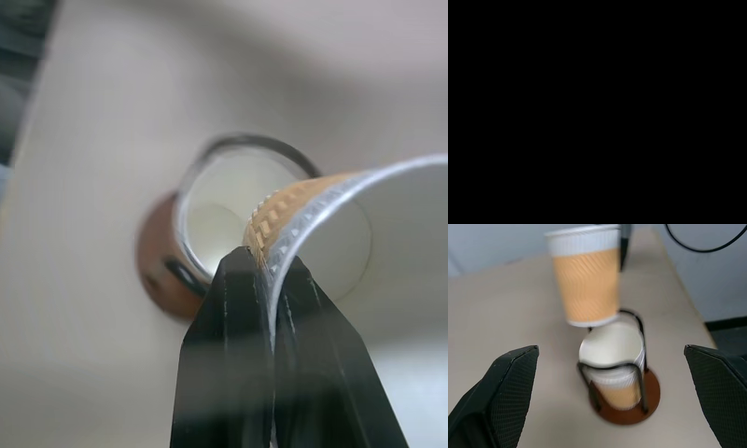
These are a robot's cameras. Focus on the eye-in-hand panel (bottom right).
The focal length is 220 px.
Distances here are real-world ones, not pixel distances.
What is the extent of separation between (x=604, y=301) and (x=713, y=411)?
15.6cm

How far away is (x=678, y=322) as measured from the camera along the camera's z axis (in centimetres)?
39.1

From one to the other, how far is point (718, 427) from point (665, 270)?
1.553 ft

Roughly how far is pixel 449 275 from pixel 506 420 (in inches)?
40.00

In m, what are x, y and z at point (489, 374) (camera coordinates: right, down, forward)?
(-0.035, 0.012, 0.068)

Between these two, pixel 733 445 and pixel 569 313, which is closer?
pixel 733 445

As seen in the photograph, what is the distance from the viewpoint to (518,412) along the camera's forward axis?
7.6 centimetres

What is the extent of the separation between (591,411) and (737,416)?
261 mm

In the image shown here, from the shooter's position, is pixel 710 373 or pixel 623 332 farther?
pixel 623 332

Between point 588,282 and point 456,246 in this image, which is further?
point 456,246

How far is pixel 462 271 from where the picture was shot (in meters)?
0.85

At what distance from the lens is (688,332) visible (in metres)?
0.37

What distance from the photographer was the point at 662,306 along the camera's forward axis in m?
0.43

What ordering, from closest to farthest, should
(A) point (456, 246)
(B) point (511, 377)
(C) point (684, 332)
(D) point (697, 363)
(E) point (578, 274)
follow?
(B) point (511, 377) < (D) point (697, 363) < (E) point (578, 274) < (C) point (684, 332) < (A) point (456, 246)

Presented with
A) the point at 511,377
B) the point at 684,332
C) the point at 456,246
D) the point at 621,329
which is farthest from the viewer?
the point at 456,246

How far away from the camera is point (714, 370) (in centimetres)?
8.1

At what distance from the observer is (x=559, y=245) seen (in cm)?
19.7

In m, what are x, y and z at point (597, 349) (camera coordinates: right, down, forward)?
(-0.001, 0.016, 0.259)

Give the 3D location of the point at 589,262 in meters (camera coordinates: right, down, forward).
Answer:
(-0.008, -0.067, 0.199)

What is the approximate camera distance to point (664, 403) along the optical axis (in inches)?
11.73

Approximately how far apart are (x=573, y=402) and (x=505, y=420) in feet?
0.88

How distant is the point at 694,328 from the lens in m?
0.38

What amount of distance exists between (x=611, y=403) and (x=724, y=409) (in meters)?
0.23
